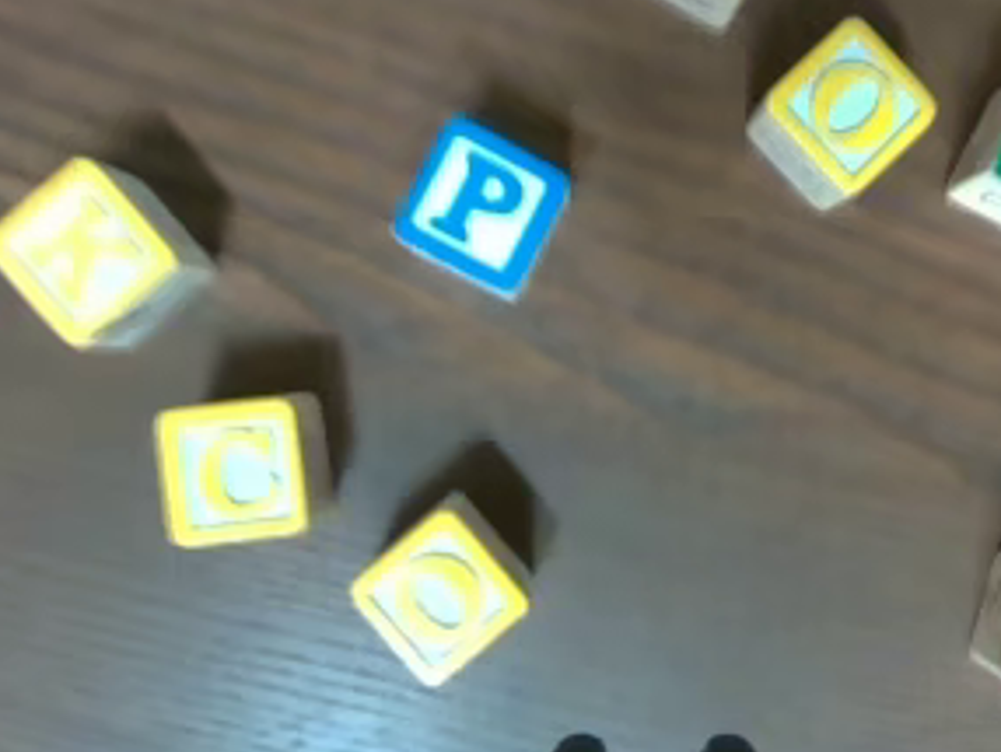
Q1. The yellow block at [442, 603] — how wide is it in reality? Use inches.
A1. Around 1.3 inches

Q2. How far back from the lens is the yellow block at [442, 603]? Use inches.
A2. Around 10.0 inches

